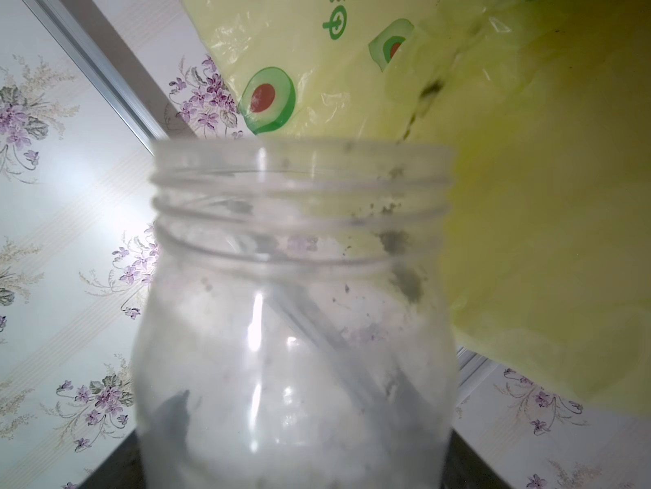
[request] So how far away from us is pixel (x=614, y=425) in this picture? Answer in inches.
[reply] 18.2 in
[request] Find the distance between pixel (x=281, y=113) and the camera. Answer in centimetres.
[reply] 20.5 cm
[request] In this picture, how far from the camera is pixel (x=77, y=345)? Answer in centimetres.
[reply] 36.6 cm
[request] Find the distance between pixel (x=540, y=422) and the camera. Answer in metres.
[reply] 0.503 m
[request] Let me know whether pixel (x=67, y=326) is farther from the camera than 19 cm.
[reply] Yes
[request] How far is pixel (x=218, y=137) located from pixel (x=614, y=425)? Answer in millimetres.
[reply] 707 mm
